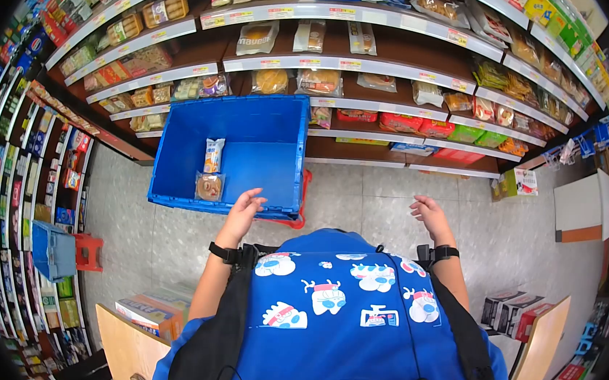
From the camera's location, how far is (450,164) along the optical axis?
1289 mm

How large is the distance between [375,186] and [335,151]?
0.361 meters

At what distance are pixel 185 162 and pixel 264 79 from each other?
1.827ft

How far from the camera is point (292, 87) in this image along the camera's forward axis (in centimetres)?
81.5

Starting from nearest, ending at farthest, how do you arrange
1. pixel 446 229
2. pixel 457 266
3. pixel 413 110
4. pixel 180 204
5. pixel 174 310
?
pixel 457 266 → pixel 446 229 → pixel 180 204 → pixel 413 110 → pixel 174 310

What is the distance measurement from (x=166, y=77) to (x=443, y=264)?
1.030 m

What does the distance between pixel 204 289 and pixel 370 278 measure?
1.134 ft

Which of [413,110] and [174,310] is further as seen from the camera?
[174,310]

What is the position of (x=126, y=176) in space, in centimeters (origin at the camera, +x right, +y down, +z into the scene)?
(-163.6, -11.7, 156.8)

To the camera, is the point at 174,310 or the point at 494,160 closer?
the point at 174,310

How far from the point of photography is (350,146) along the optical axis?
4.418ft

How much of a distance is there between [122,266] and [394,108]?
2.353 m

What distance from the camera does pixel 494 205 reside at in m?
1.272

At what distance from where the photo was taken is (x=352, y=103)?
32.01 inches

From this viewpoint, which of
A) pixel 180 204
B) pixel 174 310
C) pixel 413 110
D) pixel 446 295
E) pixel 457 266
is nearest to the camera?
pixel 446 295

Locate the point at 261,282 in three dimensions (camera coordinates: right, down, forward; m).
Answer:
(-0.055, 0.119, 0.266)

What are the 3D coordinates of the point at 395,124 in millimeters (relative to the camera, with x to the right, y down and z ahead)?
(430, -312, 964)

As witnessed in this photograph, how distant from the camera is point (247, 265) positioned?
29.1 cm

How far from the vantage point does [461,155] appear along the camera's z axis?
115.3 centimetres

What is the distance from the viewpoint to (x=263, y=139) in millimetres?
1046

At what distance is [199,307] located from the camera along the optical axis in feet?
1.263

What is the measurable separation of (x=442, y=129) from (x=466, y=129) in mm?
145

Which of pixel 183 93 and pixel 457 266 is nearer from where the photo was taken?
pixel 457 266
